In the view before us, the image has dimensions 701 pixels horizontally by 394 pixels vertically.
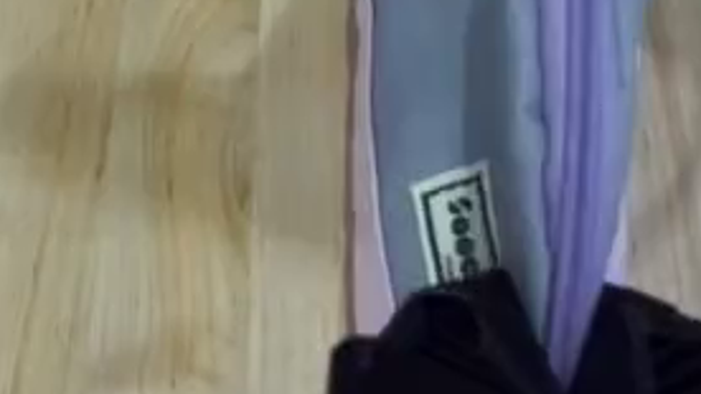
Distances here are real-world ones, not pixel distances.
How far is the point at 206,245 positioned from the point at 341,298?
0.043 m

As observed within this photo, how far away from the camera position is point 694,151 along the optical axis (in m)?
0.298

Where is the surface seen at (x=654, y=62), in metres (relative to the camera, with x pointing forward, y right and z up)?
(0.312, 0.100, 0.044)

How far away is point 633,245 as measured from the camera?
283mm

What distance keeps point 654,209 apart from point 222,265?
0.133 meters

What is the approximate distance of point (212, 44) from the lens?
0.304m

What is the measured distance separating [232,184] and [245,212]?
10mm

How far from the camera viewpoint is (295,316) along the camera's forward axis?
0.266 m

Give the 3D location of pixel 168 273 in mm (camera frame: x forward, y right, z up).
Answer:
(269, -53, -22)

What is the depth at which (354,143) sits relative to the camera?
0.954 ft

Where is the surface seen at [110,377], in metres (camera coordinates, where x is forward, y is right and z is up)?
(0.255, -0.067, -0.051)

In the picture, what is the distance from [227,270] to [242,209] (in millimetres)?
20

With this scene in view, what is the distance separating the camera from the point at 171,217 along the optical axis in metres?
0.277

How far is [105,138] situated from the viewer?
287 millimetres

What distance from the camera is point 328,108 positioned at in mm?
296

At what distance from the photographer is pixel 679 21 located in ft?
1.047
